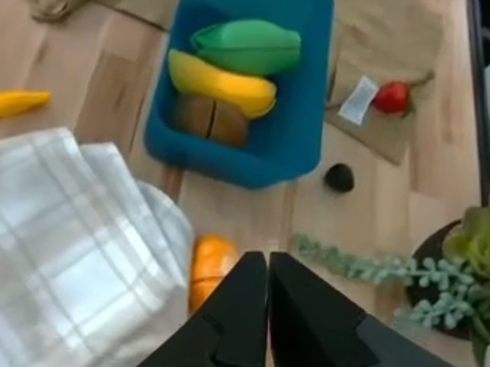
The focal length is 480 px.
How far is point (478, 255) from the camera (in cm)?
36.2
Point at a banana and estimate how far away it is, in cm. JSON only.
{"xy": [200, 79], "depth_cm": 37.3}
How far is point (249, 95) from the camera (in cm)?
38.2
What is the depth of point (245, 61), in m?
0.388
